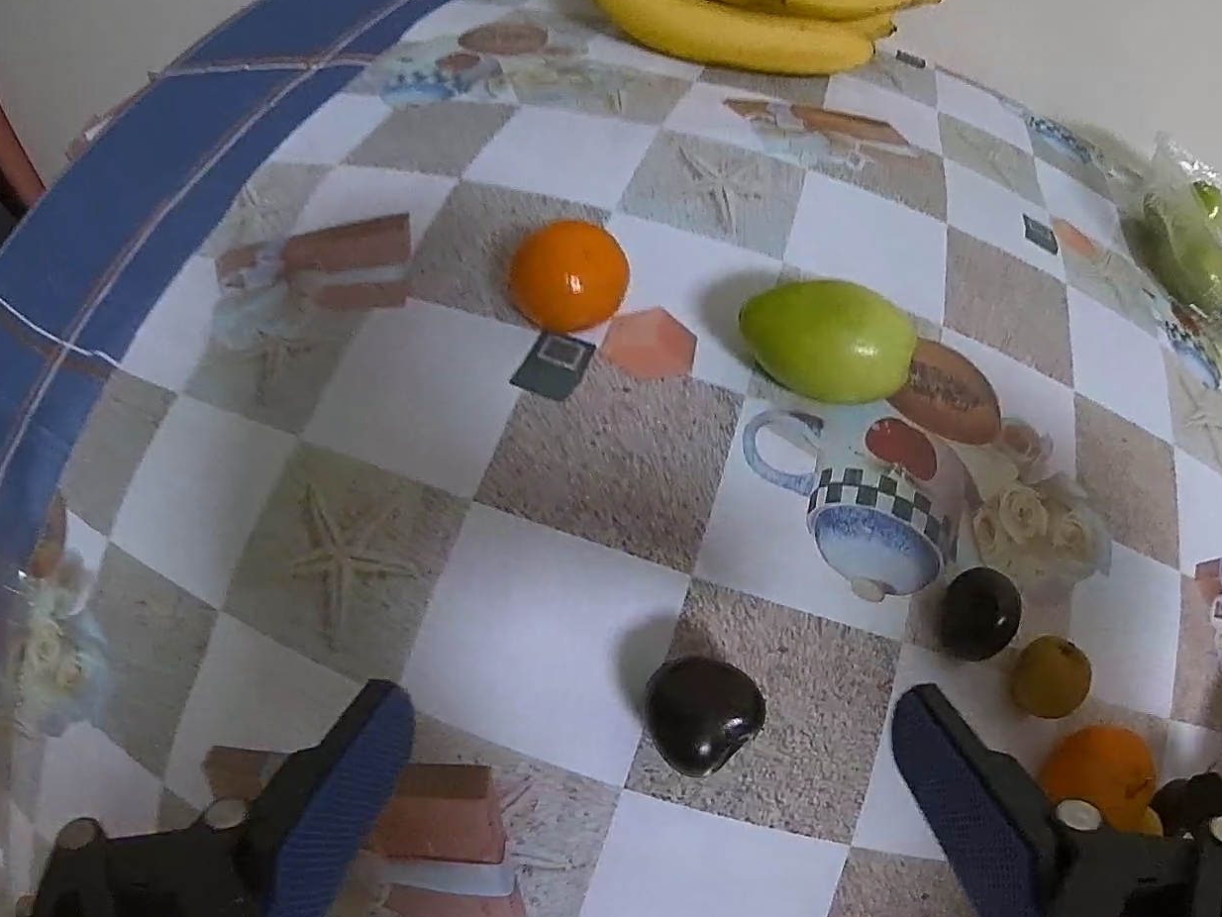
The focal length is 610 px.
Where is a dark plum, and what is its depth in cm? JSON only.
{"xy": [702, 714], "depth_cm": 13.7}
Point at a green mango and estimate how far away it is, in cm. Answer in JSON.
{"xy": [828, 342], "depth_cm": 16.6}
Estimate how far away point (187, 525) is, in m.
0.164
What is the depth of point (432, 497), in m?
0.174
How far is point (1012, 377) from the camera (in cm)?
20.6
